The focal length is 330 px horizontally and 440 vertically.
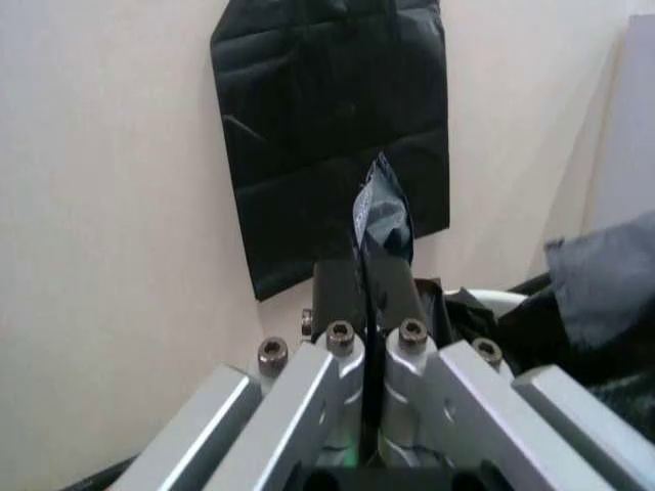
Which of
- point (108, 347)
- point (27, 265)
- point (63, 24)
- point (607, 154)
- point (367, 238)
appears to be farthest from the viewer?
point (607, 154)

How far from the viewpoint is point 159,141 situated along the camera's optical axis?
1.252ft

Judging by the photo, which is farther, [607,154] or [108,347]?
[607,154]

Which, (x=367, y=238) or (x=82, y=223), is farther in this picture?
(x=82, y=223)

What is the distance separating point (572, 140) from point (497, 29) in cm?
26.3

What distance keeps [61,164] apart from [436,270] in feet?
1.808

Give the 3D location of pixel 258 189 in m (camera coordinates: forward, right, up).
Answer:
(0.405, -0.084, 0.052)

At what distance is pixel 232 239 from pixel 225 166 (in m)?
0.075

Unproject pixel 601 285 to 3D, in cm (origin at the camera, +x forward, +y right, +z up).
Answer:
(17.9, 14.8, -1.6)

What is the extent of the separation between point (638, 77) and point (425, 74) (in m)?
0.446

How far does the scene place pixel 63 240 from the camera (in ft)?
1.223

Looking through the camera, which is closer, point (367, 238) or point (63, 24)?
point (367, 238)

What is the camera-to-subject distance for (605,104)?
639 mm

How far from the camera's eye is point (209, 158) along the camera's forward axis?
1.331ft

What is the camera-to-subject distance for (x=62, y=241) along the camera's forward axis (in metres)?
0.372

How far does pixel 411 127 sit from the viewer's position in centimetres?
45.9

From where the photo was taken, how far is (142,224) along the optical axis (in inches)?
15.69

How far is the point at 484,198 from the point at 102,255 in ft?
1.924

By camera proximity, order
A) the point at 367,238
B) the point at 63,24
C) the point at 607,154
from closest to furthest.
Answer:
1. the point at 367,238
2. the point at 63,24
3. the point at 607,154

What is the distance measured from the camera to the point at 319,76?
39.8cm

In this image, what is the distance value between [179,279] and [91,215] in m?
0.112

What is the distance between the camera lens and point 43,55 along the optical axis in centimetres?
32.4

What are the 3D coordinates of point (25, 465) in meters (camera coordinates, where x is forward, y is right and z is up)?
(0.424, -0.391, -0.212)
